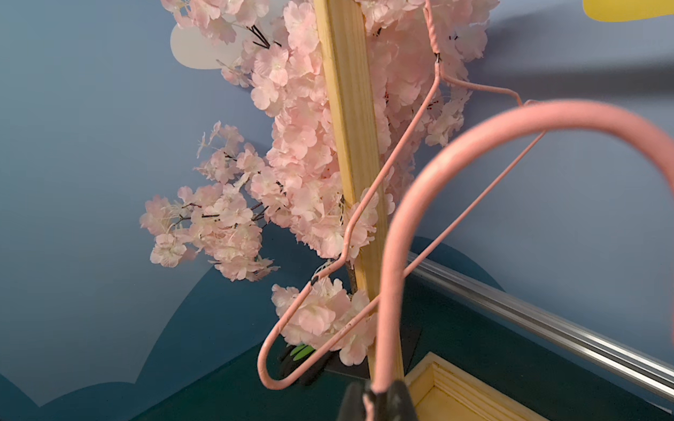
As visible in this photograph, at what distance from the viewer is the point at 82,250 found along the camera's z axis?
61.7 centimetres

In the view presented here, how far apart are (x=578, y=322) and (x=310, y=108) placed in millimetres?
520

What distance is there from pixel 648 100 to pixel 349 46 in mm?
357

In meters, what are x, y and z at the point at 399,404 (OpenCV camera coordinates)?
(0.015, 0.043, 0.086)

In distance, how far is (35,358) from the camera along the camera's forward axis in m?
0.61

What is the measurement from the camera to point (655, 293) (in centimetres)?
44.1

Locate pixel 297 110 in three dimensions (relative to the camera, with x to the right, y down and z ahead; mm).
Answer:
(-40, -103, 397)

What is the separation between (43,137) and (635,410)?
3.050 feet

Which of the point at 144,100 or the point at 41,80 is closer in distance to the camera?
the point at 41,80

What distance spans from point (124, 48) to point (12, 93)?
0.502 feet

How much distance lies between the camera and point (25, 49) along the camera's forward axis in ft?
1.73

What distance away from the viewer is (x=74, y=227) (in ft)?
1.98

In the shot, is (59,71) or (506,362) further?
(506,362)

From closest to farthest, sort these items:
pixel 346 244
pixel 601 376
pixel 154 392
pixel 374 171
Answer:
pixel 346 244
pixel 374 171
pixel 601 376
pixel 154 392

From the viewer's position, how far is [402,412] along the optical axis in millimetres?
84

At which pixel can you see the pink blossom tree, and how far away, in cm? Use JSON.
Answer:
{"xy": [300, 125], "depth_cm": 40.9}

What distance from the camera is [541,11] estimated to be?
1.490 feet

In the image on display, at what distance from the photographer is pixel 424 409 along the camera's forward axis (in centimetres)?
55.4
